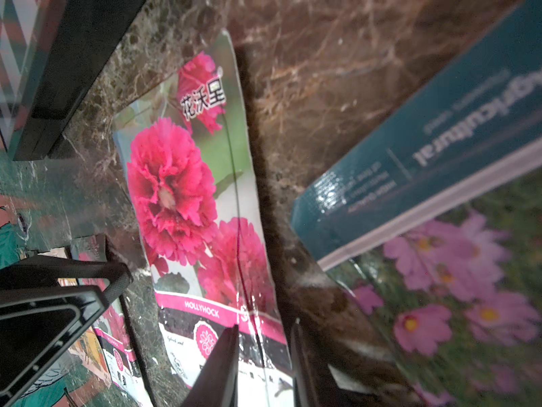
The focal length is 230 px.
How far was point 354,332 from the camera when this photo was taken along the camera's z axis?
3.23 inches

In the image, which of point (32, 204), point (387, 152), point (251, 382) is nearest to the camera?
point (387, 152)

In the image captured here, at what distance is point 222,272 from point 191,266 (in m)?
0.021

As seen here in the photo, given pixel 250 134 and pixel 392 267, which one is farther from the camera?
pixel 250 134

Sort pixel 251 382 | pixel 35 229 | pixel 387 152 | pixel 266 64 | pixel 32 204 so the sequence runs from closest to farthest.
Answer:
pixel 387 152
pixel 266 64
pixel 251 382
pixel 32 204
pixel 35 229

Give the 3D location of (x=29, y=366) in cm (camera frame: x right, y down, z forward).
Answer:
(-12.7, 7.9, 11.2)

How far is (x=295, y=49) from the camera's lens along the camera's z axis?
7.5 centimetres

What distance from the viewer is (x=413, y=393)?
74mm

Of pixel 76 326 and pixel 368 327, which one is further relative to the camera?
pixel 76 326

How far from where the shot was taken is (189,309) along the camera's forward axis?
124 millimetres

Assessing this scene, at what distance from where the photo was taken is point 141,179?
12.5 centimetres

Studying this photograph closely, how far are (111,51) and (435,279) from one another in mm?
181

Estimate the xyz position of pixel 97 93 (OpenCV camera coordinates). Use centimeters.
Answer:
(-11.9, -7.0, 15.2)

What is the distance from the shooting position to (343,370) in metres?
0.087

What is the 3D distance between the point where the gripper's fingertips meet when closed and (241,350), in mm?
20

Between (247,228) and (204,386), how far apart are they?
0.162 feet

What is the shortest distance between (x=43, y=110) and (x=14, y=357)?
0.150m

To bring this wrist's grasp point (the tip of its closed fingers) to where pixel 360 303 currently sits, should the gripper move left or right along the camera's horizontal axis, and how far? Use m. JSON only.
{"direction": "right", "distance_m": 0.032}

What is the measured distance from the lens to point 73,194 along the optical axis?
220 mm

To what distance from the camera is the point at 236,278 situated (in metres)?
0.099

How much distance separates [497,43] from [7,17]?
235 millimetres

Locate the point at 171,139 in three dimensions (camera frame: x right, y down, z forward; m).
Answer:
(-0.048, -0.028, 0.107)

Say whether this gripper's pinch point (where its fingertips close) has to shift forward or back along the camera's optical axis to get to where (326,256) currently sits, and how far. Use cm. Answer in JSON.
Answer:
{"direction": "back", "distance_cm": 1.8}

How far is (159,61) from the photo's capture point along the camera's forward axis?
11.2 cm

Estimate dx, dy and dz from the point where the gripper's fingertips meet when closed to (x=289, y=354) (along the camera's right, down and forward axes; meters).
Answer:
(0.011, 0.006, 0.000)

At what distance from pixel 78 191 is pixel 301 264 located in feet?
0.769
